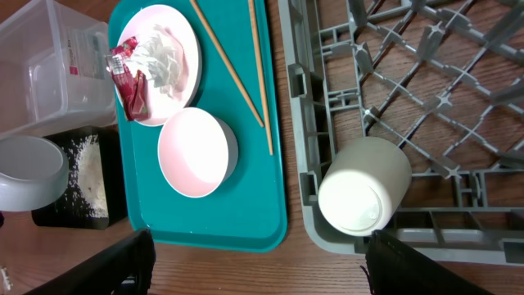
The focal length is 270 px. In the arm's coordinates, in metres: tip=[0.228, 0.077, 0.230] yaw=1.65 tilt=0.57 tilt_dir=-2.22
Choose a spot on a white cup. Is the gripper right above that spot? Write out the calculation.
White cup: pixel (366, 181)
Spot straight below the gripper: (329, 182)
Error right in the image: about 0.027 m
Error up in the image: about 0.002 m
Image right, in the arm's axes = (cos(yaw), sin(yaw)) = (cos(1.65), sin(1.65)) = (-0.079, 0.997)
Image up, in the arm's axes = (-sin(yaw), cos(yaw)) = (-0.997, -0.079)
Move = error right * image right + error up * image up = 0.027 * (-0.079, 0.997) + 0.002 * (-0.997, -0.079) = (-0.004, 0.027) m
Target = tip + move = (0.228, 0.077) + (-0.004, 0.027) = (0.224, 0.104) m
Length of the move = sqrt((-0.004)^2 + 0.027^2) = 0.027 m
Lined up (within 0.02 m)? 0.027 >= 0.02, so no
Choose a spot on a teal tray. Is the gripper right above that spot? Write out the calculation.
Teal tray: pixel (235, 220)
Spot straight below the gripper: (329, 182)
Error right in the image: about -0.155 m
Error up in the image: about -0.090 m
Image right, in the arm's axes = (cos(yaw), sin(yaw)) = (cos(1.65), sin(1.65)) = (-0.079, 0.997)
Image up, in the arm's axes = (-sin(yaw), cos(yaw)) = (-0.997, -0.079)
Move = error right * image right + error up * image up = -0.155 * (-0.079, 0.997) + (-0.090) * (-0.997, -0.079) = (0.102, -0.147) m
Target = tip + move = (0.228, 0.077) + (0.102, -0.147) = (0.330, -0.070) m
Length of the move = sqrt(0.102^2 + (-0.147)^2) = 0.179 m
Lined up (within 0.02 m)? 0.179 >= 0.02, so no
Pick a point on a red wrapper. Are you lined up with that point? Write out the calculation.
Red wrapper: pixel (129, 84)
Spot straight below the gripper: (329, 182)
Error right in the image: about -0.340 m
Error up in the image: about 0.113 m
Image right, in the arm's axes = (cos(yaw), sin(yaw)) = (cos(1.65), sin(1.65)) = (-0.079, 0.997)
Image up, in the arm's axes = (-sin(yaw), cos(yaw)) = (-0.997, -0.079)
Move = error right * image right + error up * image up = -0.340 * (-0.079, 0.997) + 0.113 * (-0.997, -0.079) = (-0.086, -0.348) m
Target = tip + move = (0.228, 0.077) + (-0.086, -0.348) = (0.142, -0.271) m
Length of the move = sqrt((-0.086)^2 + (-0.348)^2) = 0.358 m
Lined up (within 0.02 m)? 0.358 >= 0.02, so no
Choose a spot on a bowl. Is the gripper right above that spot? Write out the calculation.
Bowl: pixel (197, 139)
Spot straight below the gripper: (329, 182)
Error right in the image: about -0.212 m
Error up in the image: about 0.026 m
Image right, in the arm's axes = (cos(yaw), sin(yaw)) = (cos(1.65), sin(1.65)) = (-0.079, 0.997)
Image up, in the arm's axes = (-sin(yaw), cos(yaw)) = (-0.997, -0.079)
Move = error right * image right + error up * image up = -0.212 * (-0.079, 0.997) + 0.026 * (-0.997, -0.079) = (-0.009, -0.213) m
Target = tip + move = (0.228, 0.077) + (-0.009, -0.213) = (0.219, -0.136) m
Length of the move = sqrt((-0.009)^2 + (-0.213)^2) = 0.213 m
Lined up (within 0.02 m)? 0.213 >= 0.02, so no
